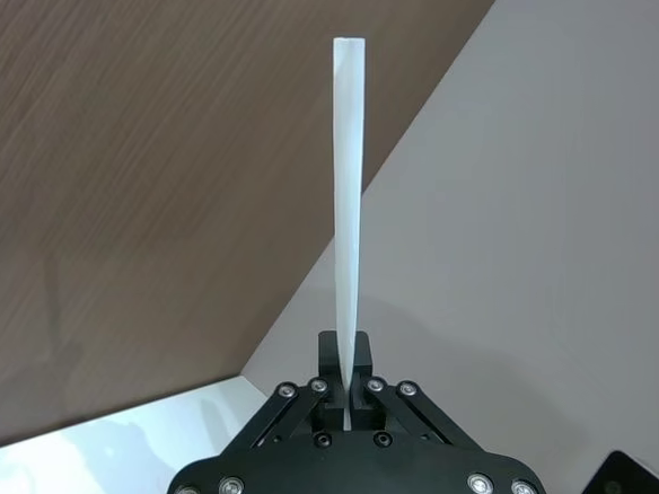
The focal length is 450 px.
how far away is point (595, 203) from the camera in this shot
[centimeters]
59.3 centimeters or so.
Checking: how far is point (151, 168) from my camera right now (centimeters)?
Approximately 32.4 centimeters.
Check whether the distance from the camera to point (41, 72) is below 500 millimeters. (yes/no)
yes
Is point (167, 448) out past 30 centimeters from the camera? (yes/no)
yes
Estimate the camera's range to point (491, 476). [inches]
Point (491, 476) sits about 4.2 inches away.
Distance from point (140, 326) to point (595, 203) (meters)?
About 0.582 meters, straight-line.
